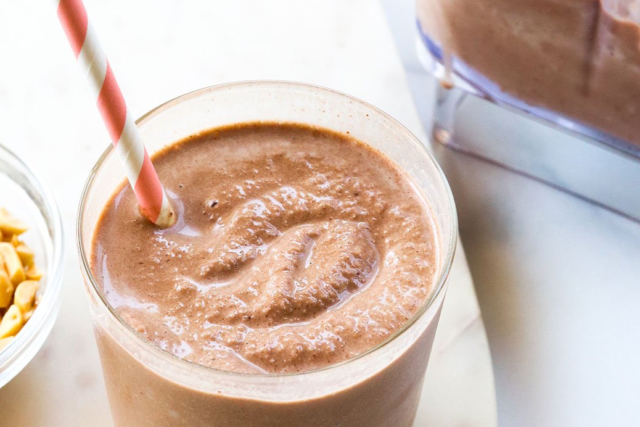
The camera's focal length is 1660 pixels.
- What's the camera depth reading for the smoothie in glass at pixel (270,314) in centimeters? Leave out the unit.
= 35.4
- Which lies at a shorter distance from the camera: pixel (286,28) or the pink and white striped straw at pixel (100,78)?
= pink and white striped straw at pixel (100,78)
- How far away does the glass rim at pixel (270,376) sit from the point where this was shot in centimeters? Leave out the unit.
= 33.0
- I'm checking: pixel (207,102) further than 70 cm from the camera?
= no
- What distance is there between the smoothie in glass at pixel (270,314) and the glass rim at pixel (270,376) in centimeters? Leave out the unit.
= 2.6
